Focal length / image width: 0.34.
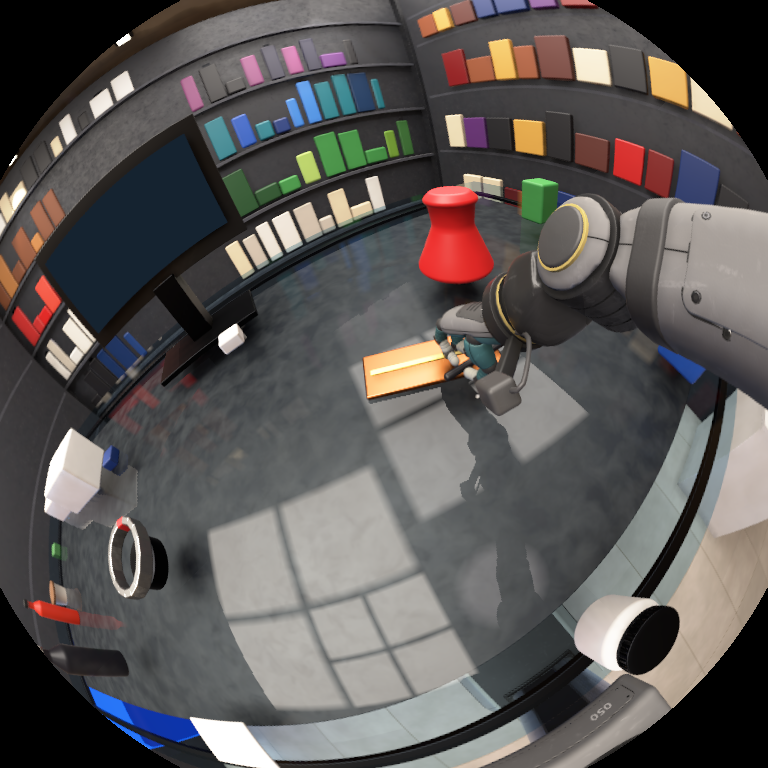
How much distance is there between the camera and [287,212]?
61.91 inches

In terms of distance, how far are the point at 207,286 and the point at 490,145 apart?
226.3 cm

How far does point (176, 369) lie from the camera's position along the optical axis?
1.544 ft

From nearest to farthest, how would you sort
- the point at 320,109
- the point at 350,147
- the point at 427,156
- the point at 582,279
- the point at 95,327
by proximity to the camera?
the point at 582,279
the point at 95,327
the point at 320,109
the point at 350,147
the point at 427,156

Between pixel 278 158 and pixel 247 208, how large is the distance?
0.43m

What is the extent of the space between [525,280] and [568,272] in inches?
1.74

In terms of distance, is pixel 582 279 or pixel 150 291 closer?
pixel 582 279

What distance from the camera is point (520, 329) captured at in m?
0.15

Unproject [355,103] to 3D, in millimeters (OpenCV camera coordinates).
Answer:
(-216, -2123, 1149)

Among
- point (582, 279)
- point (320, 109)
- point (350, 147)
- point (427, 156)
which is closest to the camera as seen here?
point (582, 279)

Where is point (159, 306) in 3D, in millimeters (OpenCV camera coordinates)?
(-1734, -599, 1435)

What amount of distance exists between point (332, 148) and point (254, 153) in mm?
580

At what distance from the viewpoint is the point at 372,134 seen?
4.633 feet

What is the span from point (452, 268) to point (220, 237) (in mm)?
475

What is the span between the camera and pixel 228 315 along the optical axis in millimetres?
537

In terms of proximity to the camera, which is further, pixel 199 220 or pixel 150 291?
pixel 150 291

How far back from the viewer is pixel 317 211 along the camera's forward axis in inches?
66.95

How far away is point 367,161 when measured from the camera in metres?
1.57

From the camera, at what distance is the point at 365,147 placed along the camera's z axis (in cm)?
147.8

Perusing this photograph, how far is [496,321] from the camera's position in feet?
0.56

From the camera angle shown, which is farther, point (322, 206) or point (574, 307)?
point (322, 206)

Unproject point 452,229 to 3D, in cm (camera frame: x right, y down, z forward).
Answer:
(11.3, -25.4, 36.9)

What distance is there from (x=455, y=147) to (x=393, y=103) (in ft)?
2.26
